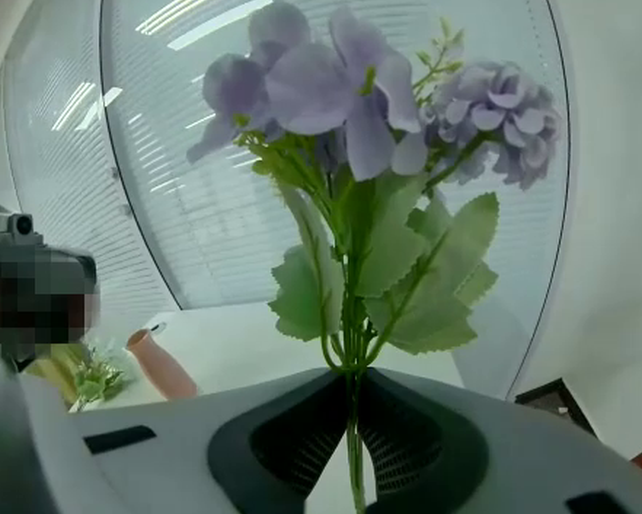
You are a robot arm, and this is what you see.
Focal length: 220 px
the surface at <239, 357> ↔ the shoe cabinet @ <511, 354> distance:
not in view
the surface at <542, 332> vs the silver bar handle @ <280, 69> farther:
not in view
the surface at <210, 261> camera distance:
55.0cm
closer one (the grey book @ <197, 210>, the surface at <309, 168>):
not visible
blooms (x, y):
<331, 79>
